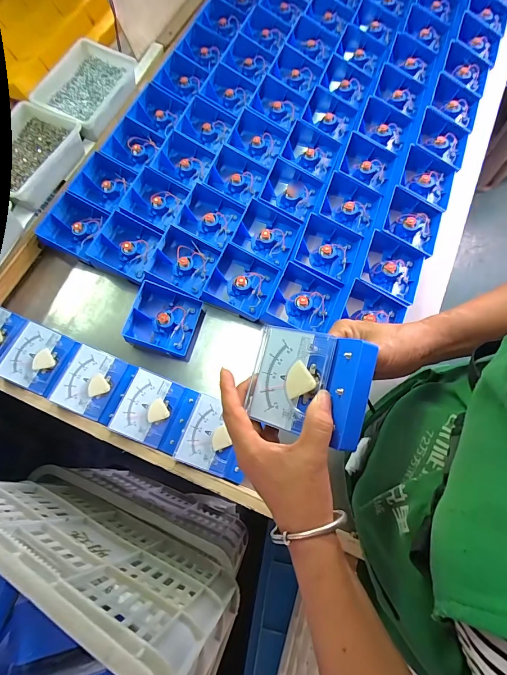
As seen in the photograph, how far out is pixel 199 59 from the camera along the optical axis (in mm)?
676

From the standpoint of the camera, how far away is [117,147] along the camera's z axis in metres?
0.608

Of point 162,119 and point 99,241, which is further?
point 162,119

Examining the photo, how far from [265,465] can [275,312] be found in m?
0.293

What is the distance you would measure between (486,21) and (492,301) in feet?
2.410

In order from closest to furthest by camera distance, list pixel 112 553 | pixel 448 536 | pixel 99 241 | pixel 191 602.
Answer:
pixel 448 536 < pixel 191 602 < pixel 112 553 < pixel 99 241

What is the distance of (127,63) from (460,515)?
2.652ft

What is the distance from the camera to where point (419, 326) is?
0.324 meters

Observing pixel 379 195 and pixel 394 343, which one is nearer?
pixel 394 343

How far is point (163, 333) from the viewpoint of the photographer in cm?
50.9

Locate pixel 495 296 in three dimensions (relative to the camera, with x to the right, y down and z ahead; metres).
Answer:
(0.231, -0.039, 0.320)

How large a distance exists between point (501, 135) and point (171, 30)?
4.145 ft

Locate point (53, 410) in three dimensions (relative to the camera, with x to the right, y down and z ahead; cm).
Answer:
(-27.6, 10.0, 46.1)

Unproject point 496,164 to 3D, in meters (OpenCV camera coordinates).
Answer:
(1.005, -0.717, 1.383)

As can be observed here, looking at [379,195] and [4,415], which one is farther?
[4,415]

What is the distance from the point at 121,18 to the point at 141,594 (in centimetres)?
91.5

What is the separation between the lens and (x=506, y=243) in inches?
56.17

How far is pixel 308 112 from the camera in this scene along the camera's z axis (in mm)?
605

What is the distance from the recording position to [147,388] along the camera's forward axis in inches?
17.97

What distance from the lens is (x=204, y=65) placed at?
26.58 inches

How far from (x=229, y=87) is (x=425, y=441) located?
719 mm

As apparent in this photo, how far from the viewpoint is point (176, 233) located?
1.773 ft

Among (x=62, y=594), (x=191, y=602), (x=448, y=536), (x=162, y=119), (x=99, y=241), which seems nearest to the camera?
(x=448, y=536)
